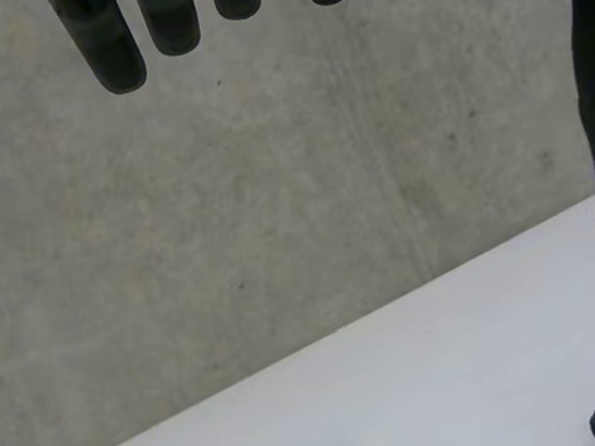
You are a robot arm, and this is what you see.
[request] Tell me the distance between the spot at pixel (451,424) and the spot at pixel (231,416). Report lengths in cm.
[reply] Close to 26.1 cm.
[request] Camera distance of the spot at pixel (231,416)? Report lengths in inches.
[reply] It's 23.2 in away.
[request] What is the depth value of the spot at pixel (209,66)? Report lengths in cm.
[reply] I'd say 63.7 cm.
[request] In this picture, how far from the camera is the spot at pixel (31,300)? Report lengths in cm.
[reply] 62.9 cm from the camera.
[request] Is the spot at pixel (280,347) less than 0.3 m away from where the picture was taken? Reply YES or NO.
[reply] NO
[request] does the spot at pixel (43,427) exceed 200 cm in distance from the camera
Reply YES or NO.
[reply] NO
